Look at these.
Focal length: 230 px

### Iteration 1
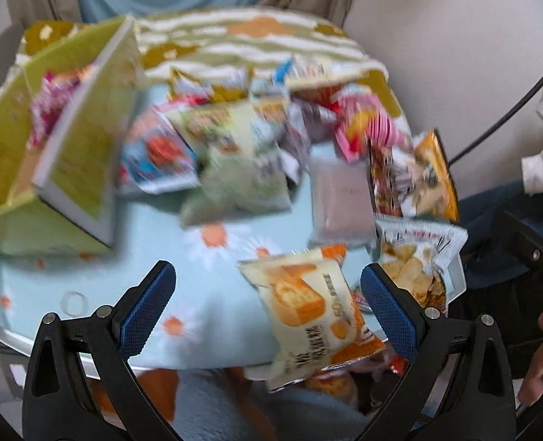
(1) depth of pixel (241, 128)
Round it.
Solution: ~17 centimetres
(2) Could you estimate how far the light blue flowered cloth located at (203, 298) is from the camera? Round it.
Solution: ~20 centimetres

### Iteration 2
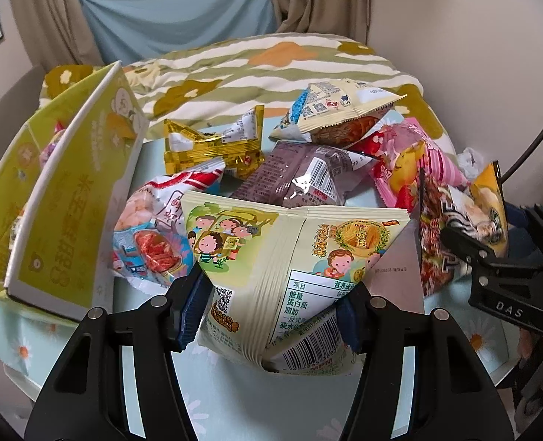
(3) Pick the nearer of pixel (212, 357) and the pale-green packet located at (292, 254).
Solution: The pale-green packet located at (292, 254)

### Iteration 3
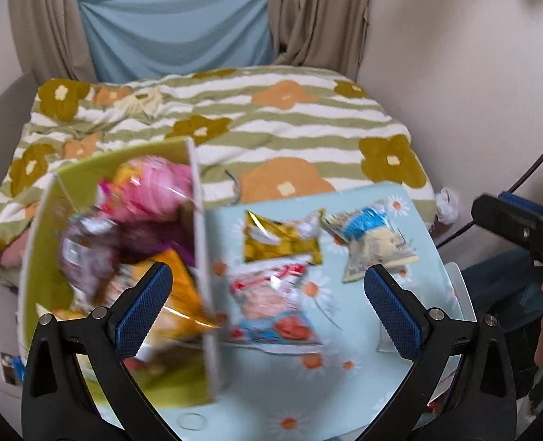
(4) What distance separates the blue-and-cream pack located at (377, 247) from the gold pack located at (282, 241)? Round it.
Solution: ~13 centimetres
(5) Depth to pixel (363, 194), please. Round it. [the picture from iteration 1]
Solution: ~23 centimetres
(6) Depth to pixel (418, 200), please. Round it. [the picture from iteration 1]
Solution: ~22 centimetres
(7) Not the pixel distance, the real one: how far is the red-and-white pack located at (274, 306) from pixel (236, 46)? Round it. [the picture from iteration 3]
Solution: ~148 centimetres
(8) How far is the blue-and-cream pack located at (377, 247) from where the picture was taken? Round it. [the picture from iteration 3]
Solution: ~28 centimetres
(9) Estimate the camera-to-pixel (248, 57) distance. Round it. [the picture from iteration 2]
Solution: ~76 centimetres
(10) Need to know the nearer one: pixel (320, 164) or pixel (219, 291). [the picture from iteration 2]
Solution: Pixel (219, 291)
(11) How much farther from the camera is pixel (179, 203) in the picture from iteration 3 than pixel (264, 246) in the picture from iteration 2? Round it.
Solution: 12 centimetres
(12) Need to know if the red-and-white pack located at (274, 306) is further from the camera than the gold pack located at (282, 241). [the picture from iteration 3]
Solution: No
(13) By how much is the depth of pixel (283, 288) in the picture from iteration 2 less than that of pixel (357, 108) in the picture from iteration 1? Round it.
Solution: 16 centimetres
